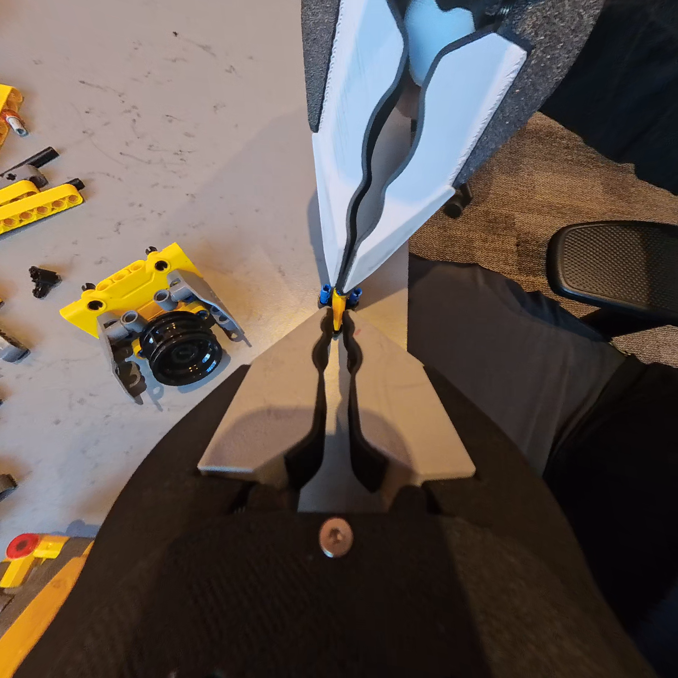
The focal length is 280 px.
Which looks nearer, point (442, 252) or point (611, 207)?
point (442, 252)

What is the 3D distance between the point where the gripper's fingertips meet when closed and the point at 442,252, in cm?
92.6

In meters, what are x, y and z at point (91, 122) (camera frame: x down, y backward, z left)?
(-0.135, -0.178, 0.154)

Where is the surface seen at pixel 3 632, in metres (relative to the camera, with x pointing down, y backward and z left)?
(0.093, -0.090, 0.106)

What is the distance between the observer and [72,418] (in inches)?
5.55

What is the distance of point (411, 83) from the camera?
0.437 ft

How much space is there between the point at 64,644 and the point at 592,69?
0.317 m

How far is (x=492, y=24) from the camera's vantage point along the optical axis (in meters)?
0.090

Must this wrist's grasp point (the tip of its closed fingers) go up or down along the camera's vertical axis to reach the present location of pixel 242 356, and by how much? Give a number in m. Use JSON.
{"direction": "down", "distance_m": 0.024}

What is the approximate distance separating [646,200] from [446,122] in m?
1.600

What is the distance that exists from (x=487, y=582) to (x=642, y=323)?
439mm

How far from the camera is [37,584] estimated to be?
9.8cm

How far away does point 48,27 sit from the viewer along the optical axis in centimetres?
18.9

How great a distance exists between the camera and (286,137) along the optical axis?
7.53 inches

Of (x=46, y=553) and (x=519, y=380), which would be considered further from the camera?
(x=519, y=380)

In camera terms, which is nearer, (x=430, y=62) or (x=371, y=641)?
(x=371, y=641)

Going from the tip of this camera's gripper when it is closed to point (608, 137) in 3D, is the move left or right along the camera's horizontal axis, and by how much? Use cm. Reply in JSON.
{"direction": "right", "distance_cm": 19.6}

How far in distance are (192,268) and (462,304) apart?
24.7 cm

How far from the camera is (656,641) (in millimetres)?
169

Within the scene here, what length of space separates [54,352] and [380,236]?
174mm

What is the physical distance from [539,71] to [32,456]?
0.840 ft

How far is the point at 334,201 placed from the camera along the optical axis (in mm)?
120

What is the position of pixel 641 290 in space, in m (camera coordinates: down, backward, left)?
(-0.042, -0.242, -0.258)

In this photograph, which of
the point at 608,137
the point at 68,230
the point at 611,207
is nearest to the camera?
the point at 68,230

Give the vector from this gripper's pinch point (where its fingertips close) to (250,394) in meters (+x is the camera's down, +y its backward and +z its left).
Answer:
(0.031, 0.068, 0.026)

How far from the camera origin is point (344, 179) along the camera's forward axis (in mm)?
116

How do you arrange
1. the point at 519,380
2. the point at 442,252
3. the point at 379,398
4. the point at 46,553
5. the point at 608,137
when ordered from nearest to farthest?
the point at 379,398 < the point at 46,553 < the point at 608,137 < the point at 519,380 < the point at 442,252
